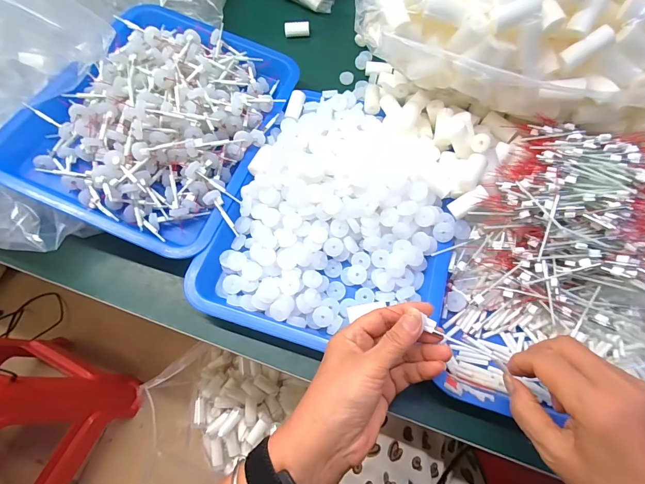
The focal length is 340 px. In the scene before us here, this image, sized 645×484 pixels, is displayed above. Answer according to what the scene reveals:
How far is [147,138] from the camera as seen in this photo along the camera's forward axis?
0.380m

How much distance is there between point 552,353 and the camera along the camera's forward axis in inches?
9.68

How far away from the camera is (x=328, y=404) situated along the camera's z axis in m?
0.239

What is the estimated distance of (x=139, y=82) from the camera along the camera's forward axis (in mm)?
404

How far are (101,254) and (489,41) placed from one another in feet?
1.578

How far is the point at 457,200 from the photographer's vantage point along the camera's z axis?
36.7 centimetres

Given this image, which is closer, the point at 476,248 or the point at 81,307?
the point at 476,248

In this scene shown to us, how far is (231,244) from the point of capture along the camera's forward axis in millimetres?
403

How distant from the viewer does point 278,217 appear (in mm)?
393

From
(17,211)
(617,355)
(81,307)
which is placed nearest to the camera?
(617,355)

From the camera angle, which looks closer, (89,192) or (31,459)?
(89,192)

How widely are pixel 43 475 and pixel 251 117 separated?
0.967 meters

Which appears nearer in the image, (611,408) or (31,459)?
(611,408)

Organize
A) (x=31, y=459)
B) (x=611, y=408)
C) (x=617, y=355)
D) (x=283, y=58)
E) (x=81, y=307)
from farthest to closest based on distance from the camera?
(x=81, y=307) → (x=31, y=459) → (x=283, y=58) → (x=617, y=355) → (x=611, y=408)

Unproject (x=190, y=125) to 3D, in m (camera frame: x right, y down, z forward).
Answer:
(-0.150, -0.133, 0.391)

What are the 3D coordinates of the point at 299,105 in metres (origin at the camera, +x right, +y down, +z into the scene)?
(-0.031, -0.185, 0.464)

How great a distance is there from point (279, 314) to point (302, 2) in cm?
55.6

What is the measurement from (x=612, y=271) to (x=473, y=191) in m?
0.139

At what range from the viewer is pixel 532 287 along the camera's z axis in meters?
0.344

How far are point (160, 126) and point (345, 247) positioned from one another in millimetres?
252

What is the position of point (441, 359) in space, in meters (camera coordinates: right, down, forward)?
(0.093, 0.092, 0.269)

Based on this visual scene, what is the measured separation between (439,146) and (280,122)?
7.99 inches

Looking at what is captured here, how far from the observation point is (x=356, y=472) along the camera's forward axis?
389 millimetres
